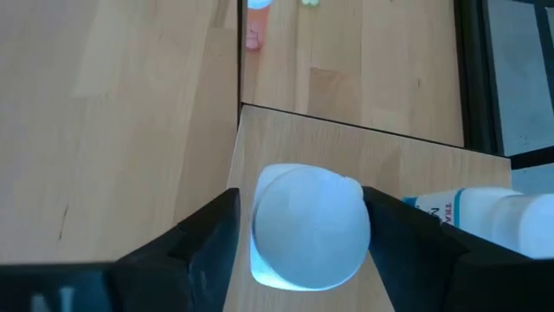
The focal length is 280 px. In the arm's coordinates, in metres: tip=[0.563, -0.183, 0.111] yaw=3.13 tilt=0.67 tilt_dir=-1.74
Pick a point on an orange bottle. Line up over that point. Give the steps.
Orange bottle: pixel (256, 21)
Where the gripper would land: (303, 202)
Gap right in the image ≈ -0.018 m
Gap up in the image ≈ 0.163 m
Image right, in the arm's axes = (cos(yaw), sin(yaw)) = (cos(3.13), sin(3.13)) = (-1.000, 0.012)
Image up, in the arm's axes = (-sin(yaw), cos(yaw)) = (-0.012, -1.000)
Move = gap right · image right + gap up · image up = -0.018 · (-1.000, 0.012) + 0.163 · (-0.012, -1.000) = (0.016, -0.163) m
New position = tip + move = (0.563, -0.183) + (0.016, -0.163) = (0.579, -0.346) m
Length of the move = √(0.016² + (-0.163)²) = 0.164 m
Lined up already (within 0.02 m)? 0.164 ≥ 0.02, so no
